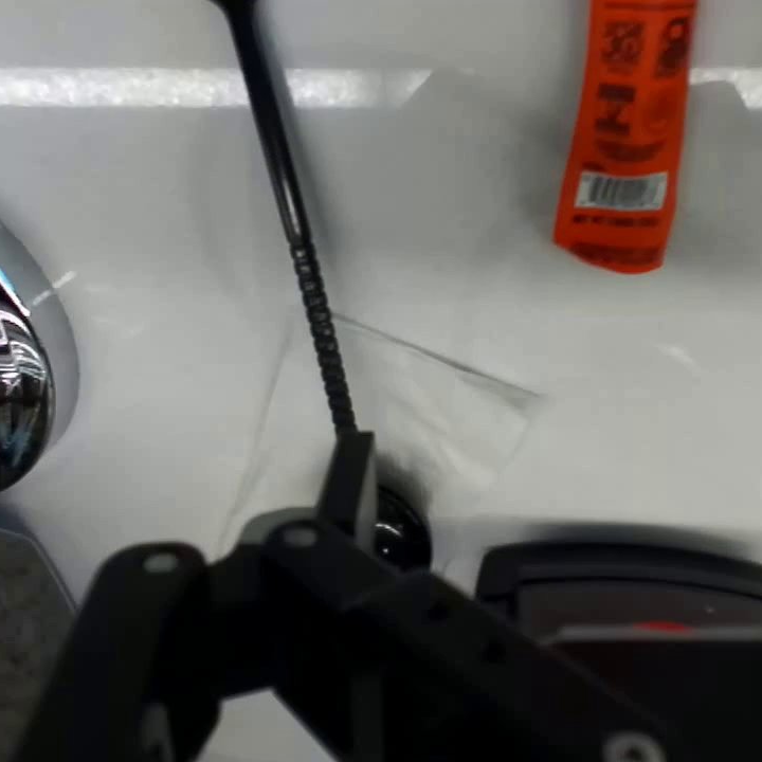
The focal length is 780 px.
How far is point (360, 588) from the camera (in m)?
0.099
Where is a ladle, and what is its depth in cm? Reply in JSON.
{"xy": [300, 243], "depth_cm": 22.3}
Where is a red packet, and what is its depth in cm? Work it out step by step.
Pixel: (624, 138)
Endpoints: (575, 123), (683, 140)
Size in pixels = sqrt((683 - 575)**2 + (140 - 123)**2) = 109 px
Real size ~ 2.9 cm
Depth = focal length * real size / size in pixels = 780 * 2.9 / 109 = 20.8 cm
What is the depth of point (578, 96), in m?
0.200
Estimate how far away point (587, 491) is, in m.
0.268
